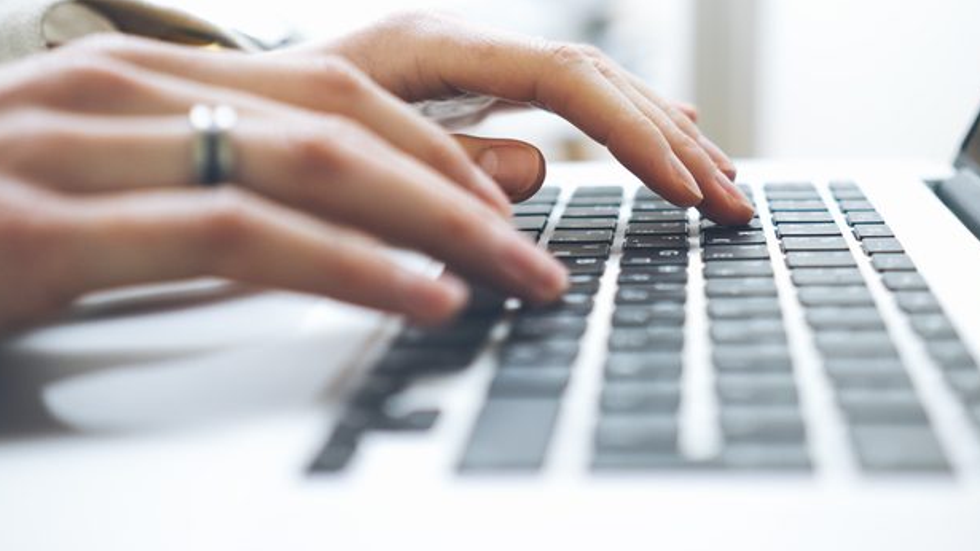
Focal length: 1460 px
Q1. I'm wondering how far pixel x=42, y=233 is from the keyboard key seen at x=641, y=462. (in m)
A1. 0.103 metres

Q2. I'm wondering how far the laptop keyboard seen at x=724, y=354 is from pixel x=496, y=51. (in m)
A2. 0.124 metres

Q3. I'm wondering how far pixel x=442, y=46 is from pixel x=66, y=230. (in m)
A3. 0.130 metres

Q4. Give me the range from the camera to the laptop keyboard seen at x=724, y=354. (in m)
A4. 0.245 metres

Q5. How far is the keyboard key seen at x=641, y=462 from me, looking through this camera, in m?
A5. 0.222 metres

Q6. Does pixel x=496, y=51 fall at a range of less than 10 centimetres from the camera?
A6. no

